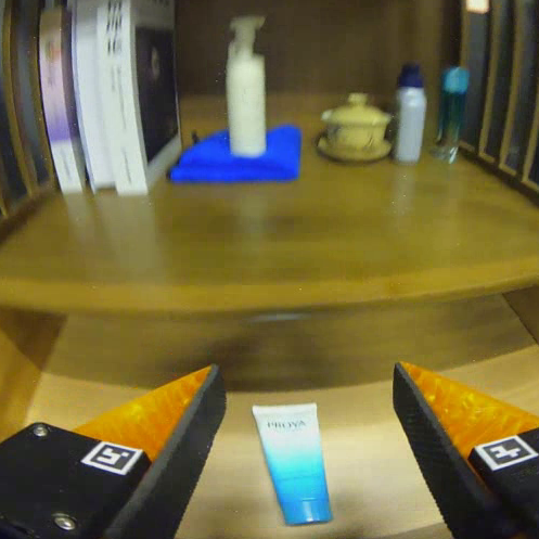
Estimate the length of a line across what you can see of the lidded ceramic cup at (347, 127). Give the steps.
Physical size ≈ 7.3 cm
Endpoints: (323, 127), (387, 127)
Size in pixels = 387 − 323 = 64 px
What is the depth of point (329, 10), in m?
0.398
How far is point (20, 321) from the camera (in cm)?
21.6
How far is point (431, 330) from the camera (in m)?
0.300
